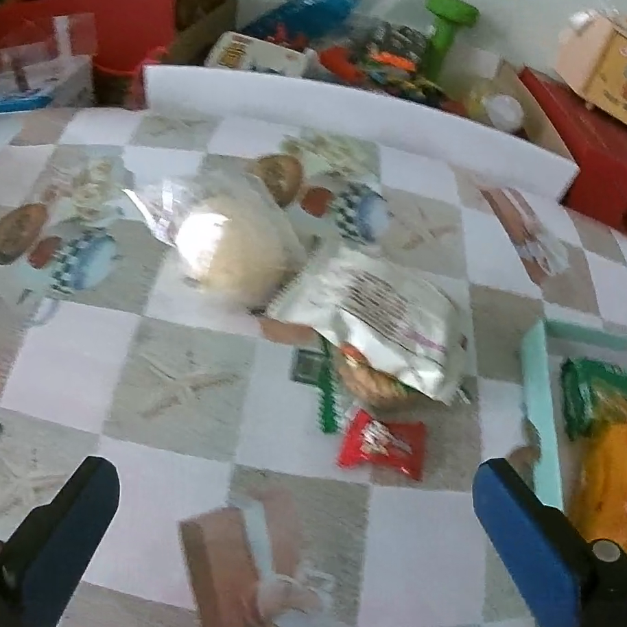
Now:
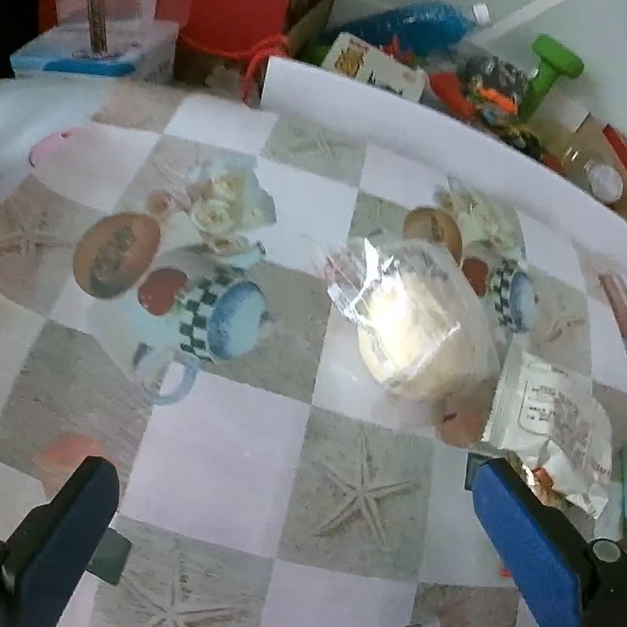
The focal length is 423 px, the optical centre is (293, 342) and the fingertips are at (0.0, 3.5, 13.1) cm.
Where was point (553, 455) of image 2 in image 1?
[355, 327]
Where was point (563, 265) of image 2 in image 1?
[432, 184]
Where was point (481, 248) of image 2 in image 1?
[326, 178]
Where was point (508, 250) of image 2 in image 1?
[359, 177]
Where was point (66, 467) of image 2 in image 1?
out of view
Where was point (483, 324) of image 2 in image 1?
[279, 227]
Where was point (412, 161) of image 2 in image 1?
[274, 123]
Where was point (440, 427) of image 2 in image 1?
[262, 327]
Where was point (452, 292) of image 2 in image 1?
[237, 204]
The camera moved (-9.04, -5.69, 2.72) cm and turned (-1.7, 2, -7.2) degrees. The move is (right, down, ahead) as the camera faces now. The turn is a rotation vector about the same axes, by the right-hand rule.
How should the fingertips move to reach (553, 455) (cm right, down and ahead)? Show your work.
Match in image 1: (355, 327)
Lens distortion: too large to triangulate
Depth ≈ 14.7 cm
Right of the camera ≈ 10.9 cm
Down from the camera ≈ 4.7 cm
From the fingertips = (right, down, depth) - fingertips = (10.9, 4.7, 14.7) - (0.0, 3.5, 13.1) = (10.9, 1.2, 1.6) cm
Is that point where the fingertips would close? no
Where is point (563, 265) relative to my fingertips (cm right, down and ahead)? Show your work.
Match in image 1: (432, 184)
Lens distortion: too large to triangulate
Depth ≈ 26.0 cm
Right of the camera ≈ 19.8 cm
Down from the camera ≈ -5.6 cm
From the fingertips = (right, down, depth) - fingertips = (19.8, -5.6, 26.0) - (0.0, 3.5, 13.1) = (19.8, -9.1, 12.9) cm
Is that point where the fingertips would close? no
